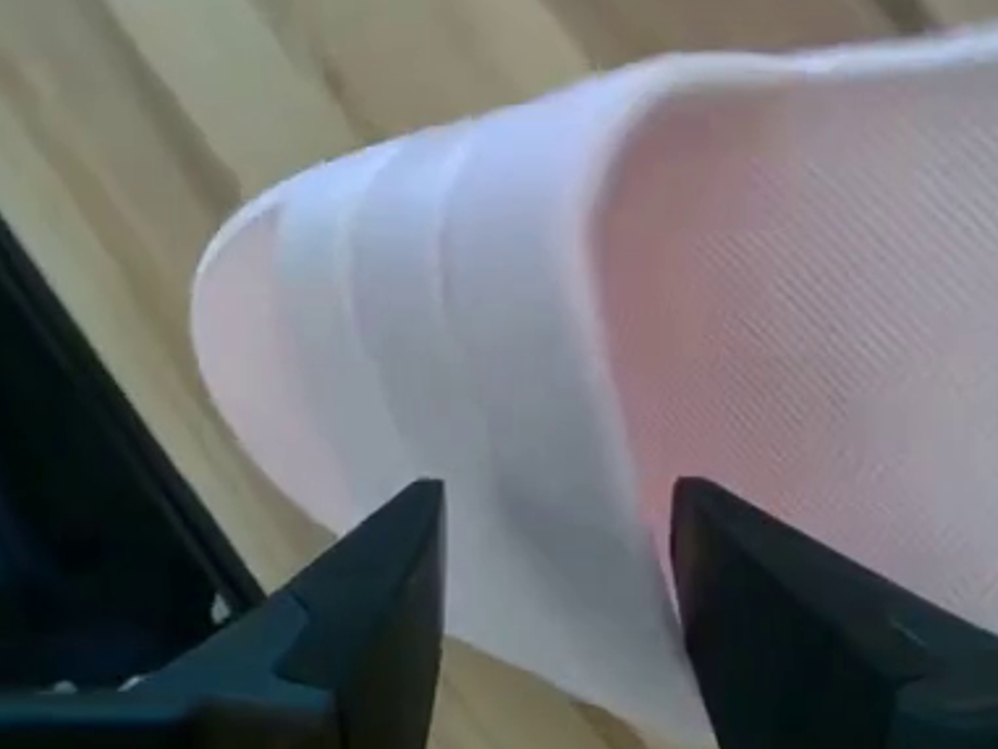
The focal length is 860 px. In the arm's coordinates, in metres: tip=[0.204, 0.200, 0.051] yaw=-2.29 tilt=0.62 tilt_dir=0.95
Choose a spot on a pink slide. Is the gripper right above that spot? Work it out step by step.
Pink slide: at (891, 289)
Spot straight below the gripper: (680, 415)
Gap right in the picture ≈ 0.025 m
Gap up in the picture ≈ 0.022 m
Picture right, in the arm's axes = (cos(yaw), sin(yaw)) = (cos(-2.29), sin(-2.29)) = (-0.659, -0.752)
Picture up, in the arm's axes = (-sin(yaw), cos(yaw)) = (0.752, -0.659)
Move = gap right × picture right + gap up × picture up = 0.025 × (-0.659, -0.752) + 0.022 × (0.752, -0.659) = (0.000, -0.033) m
Target = tip + move = (0.204, 0.200) + (0.000, -0.033) = (0.204, 0.167) m
Length of the move = √(0.000² + (-0.033)²) = 0.033 m
Lined up (within 0.02 m)? 0.033 ≥ 0.02, so no
